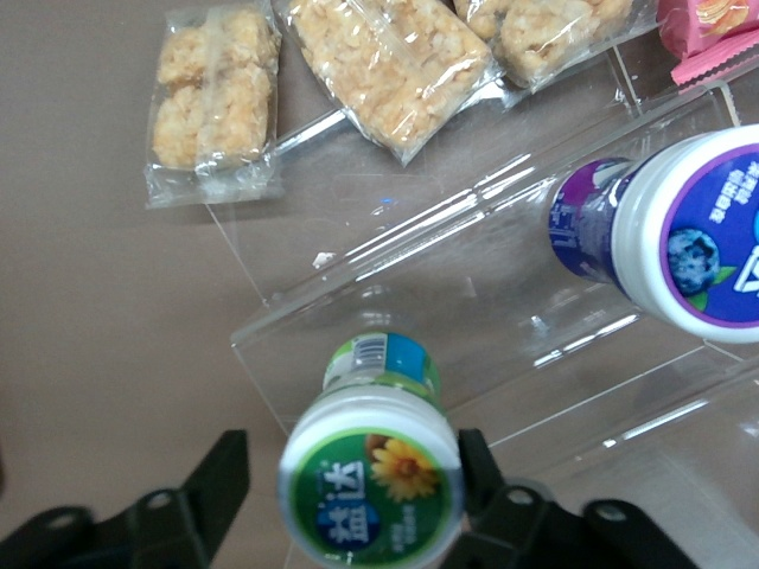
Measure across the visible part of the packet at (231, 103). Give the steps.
Real span: about 6.9 cm
Opposite edges: (152, 102), (276, 105)
Span in the image = sqrt((276 - 152)^2 + (105 - 102)^2) = 124 px
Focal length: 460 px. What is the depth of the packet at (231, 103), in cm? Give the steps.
Depth = focal length * real span / span in the image = 460 * 6.9 / 124 = 25.6 cm
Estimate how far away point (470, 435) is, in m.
0.134
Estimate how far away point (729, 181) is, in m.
0.109
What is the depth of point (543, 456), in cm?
30.1
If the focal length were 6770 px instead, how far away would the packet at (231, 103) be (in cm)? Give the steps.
Depth = focal length * real span / span in the image = 6770 * 6.9 / 124 = 376.7 cm
